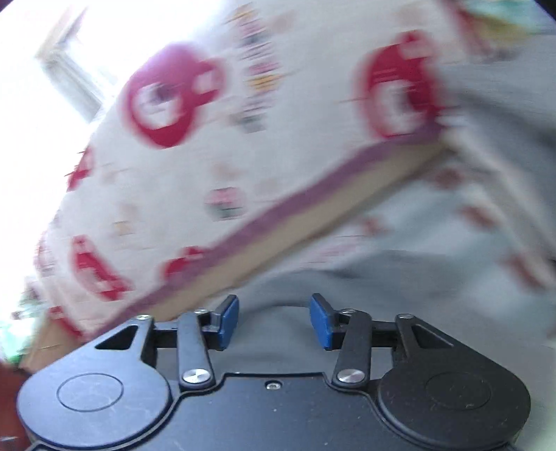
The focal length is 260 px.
Let me know whether the point at [216, 86] is farther from the camera than 19 centimeters. Answer in JSON.

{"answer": true}

Work out how far the point at [143, 338] is from the camera's viewpoint. Measure in centimeters. Answer in JSON.

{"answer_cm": 6.8}

Depth of the point at [400, 103] from the viewer, in centimeters? Answer in JSON.

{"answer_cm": 42.0}

closer to camera: the point at [451, 300] or the point at [287, 141]? Answer in JSON.

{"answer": "point at [451, 300]"}

Report the depth value at the point at [118, 190]. Measure in centimeters. Answer in JSON.

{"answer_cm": 53.2}

